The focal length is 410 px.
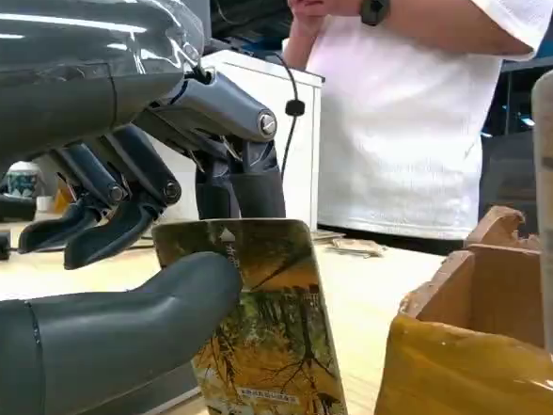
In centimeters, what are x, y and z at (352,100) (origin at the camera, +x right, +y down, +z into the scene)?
(11.8, -17.0, 65.9)

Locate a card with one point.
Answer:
(263,329)

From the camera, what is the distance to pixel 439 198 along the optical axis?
0.63m

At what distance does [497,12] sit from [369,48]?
16.9 cm

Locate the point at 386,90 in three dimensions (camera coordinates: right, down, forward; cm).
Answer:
(16.2, -17.5, 63.0)

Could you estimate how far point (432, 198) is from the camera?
0.63m

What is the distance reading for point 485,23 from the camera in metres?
0.55

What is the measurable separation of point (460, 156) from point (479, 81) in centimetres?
10.8

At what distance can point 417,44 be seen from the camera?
0.61m

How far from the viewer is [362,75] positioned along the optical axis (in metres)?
0.65

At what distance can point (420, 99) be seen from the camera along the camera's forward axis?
2.010 ft

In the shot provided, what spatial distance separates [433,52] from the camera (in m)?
0.60

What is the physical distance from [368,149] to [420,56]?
14.9 centimetres

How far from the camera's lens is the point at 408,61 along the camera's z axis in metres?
0.61
